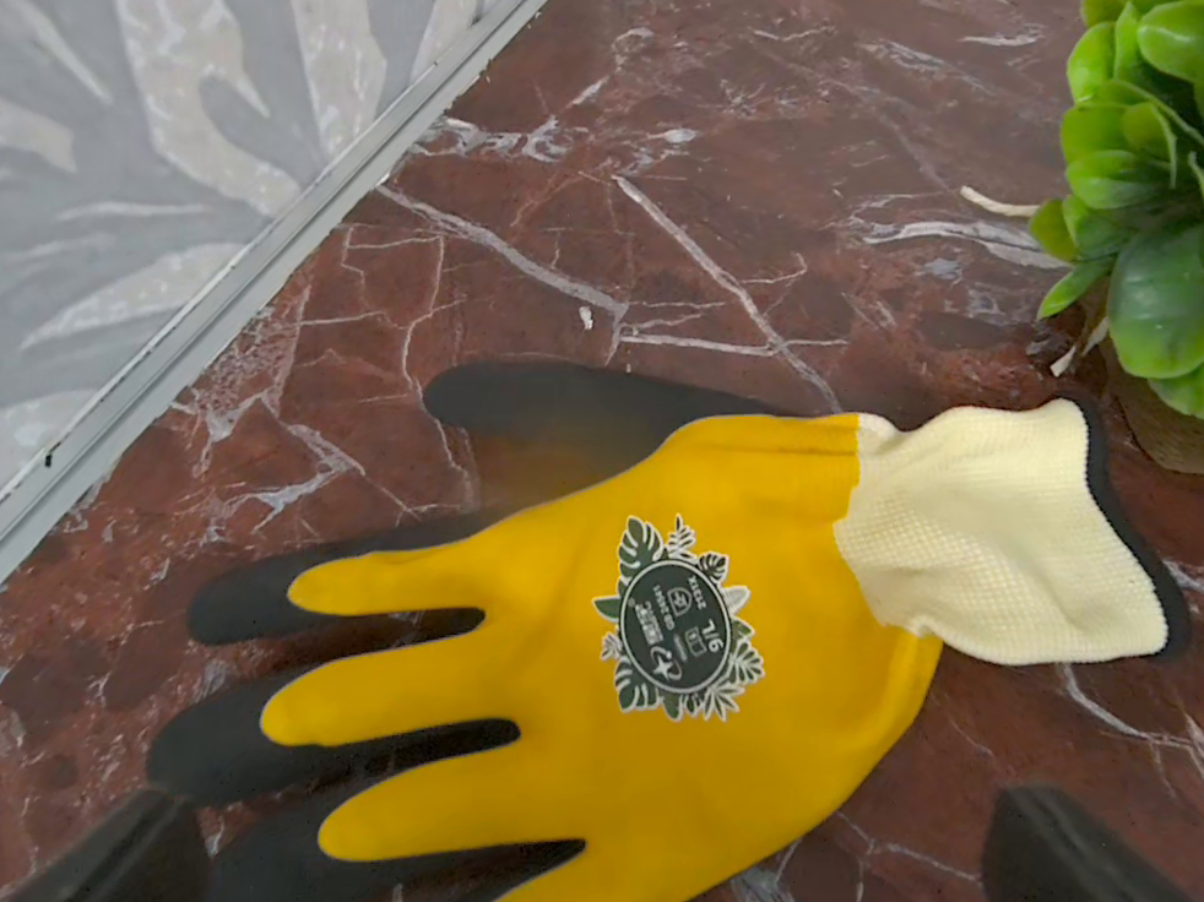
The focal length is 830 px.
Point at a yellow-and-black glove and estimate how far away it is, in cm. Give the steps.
Location: (723, 604)
Edge pixels: (263, 794), (1003, 410)
Size in the image = sqrt((1003 - 263)^2 + (794 - 410)^2) = 834 px
Actual size ≈ 19.6 cm
Depth = focal length * actual size / size in the image = 830 * 19.6 / 834 = 19.5 cm
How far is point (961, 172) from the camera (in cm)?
30.6
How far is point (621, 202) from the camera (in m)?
0.300
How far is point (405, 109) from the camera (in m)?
0.406
